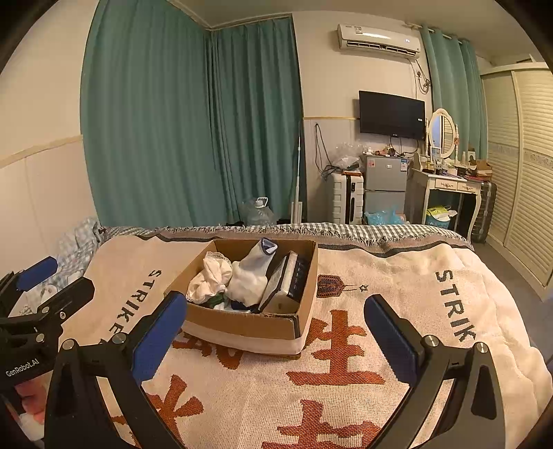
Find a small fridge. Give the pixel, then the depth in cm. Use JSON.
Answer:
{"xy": [385, 188], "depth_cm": 163.5}

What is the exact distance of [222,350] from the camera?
0.317 metres

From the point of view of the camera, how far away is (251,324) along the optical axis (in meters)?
0.255

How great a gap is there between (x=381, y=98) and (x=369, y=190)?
0.970 metres

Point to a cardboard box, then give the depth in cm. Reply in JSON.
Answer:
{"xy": [249, 325], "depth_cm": 25.6}

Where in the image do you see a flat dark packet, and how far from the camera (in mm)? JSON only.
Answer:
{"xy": [287, 282], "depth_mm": 327}

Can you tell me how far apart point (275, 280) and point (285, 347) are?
0.376 feet

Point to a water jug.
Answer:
(258, 212)

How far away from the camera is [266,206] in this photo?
5.990 ft

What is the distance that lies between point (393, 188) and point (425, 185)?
1.103 ft

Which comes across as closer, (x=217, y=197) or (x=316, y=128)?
(x=316, y=128)

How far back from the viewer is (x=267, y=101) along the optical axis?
73.83 inches

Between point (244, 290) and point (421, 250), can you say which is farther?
point (421, 250)

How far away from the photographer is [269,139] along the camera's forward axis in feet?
6.660

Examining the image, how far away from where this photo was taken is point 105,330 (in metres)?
0.337

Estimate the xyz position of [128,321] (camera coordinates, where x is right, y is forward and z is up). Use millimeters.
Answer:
(-340, 369, -207)

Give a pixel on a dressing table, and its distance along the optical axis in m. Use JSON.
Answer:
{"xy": [446, 184], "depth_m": 1.443}

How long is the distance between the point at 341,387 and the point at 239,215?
227.5 centimetres

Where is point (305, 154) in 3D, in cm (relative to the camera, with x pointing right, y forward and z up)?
(29.6, 204.0, 77.3)

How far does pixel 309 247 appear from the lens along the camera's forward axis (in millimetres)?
395

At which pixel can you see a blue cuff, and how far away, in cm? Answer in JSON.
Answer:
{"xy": [254, 273], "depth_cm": 37.3}

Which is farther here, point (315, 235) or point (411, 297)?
point (315, 235)

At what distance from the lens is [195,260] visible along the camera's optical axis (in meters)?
0.382
